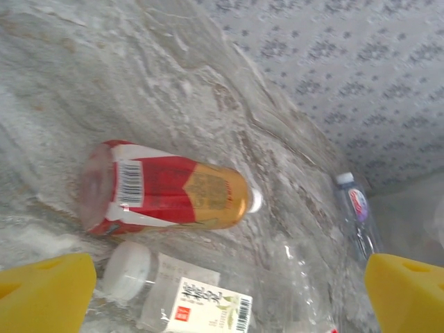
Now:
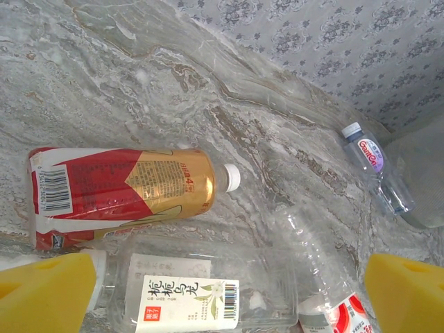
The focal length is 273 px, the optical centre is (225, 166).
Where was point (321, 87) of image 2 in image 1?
[324, 132]
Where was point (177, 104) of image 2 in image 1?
[212, 120]
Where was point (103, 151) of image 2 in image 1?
[168, 155]
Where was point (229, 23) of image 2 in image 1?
[263, 57]
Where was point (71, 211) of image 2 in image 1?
[140, 205]
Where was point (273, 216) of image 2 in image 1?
[273, 243]
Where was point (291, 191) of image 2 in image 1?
[289, 223]
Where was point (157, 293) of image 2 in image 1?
[188, 295]
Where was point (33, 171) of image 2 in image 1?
[115, 162]
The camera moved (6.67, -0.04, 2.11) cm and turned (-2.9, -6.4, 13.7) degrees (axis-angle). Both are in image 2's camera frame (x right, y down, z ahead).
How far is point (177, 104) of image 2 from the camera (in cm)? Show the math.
Same point in image 1: (212, 120)
Lens distortion: small
Corrected for the turn = (212, 120) rotated by (2.9, 6.4, -13.7) degrees = (230, 107)
Shift in x = 230 - 177 = 53 px
Pixels from centre = 230 - 225 = 5 px
Depth = (focal length · move right - pixels from centre · move ahead) / shift = (273 · 6.67 - 5 · 2.11) / 53 = (1820.91 - 10.55) / 53 = 1810.36 / 53 = 34.2 cm
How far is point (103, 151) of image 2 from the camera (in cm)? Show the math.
Same point in image 1: (168, 155)
Lens distortion: small
Corrected for the turn = (168, 155) rotated by (2.9, 6.4, -13.7) degrees = (196, 152)
Shift in x = 196 - 103 = 93 px
Pixels from centre = 196 - 225 = -29 px
Depth = (focal length · move right - pixels from centre · move ahead) / shift = (273 · 6.67 - (-29) · 2.11) / 93 = (1820.91 - (-61.19)) / 93 = 1882.1 / 93 = 20.2 cm
